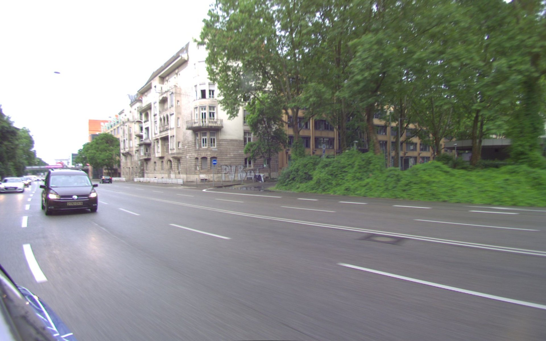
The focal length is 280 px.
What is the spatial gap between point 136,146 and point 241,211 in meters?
63.0

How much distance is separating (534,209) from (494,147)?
39.1 m

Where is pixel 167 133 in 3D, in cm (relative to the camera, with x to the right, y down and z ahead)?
(-1676, -572, 4684)

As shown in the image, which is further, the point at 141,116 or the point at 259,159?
the point at 141,116

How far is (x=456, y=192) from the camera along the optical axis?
15.6m

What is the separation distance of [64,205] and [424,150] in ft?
259

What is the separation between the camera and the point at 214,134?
4061 centimetres

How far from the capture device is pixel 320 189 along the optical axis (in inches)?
889

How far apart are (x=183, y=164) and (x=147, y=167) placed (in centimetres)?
1911

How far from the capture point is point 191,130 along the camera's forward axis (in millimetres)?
39844

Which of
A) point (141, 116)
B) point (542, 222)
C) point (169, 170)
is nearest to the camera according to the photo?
point (542, 222)

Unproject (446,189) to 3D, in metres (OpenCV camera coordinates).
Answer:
(9.93, 1.11, 15.81)

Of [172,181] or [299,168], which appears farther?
[172,181]

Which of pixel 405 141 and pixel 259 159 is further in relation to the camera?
pixel 405 141

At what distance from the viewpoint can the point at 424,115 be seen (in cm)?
4378

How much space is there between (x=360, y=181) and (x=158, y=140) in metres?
40.9

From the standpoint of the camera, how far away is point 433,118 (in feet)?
166

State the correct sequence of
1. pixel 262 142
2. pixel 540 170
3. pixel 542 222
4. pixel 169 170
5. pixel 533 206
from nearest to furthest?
pixel 542 222 → pixel 533 206 → pixel 540 170 → pixel 262 142 → pixel 169 170

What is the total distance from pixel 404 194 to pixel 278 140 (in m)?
24.9

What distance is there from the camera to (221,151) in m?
40.9

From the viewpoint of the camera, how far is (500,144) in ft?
139

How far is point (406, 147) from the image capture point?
66574mm

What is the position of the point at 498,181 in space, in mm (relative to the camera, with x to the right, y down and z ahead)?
(11981, 616, 14802)
